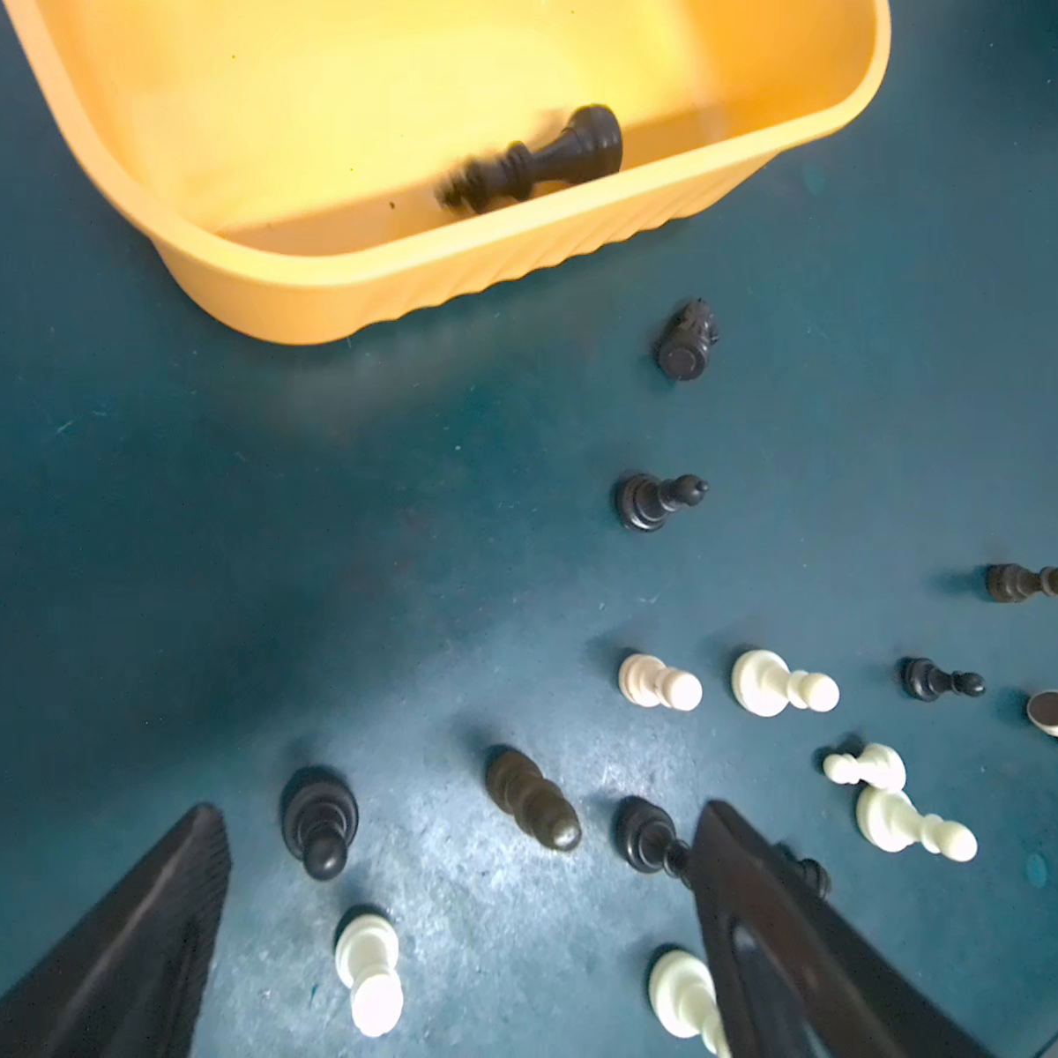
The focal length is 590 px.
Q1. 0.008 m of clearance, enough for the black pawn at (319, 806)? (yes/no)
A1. No

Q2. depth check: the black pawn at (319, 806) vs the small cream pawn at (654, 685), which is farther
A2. small cream pawn

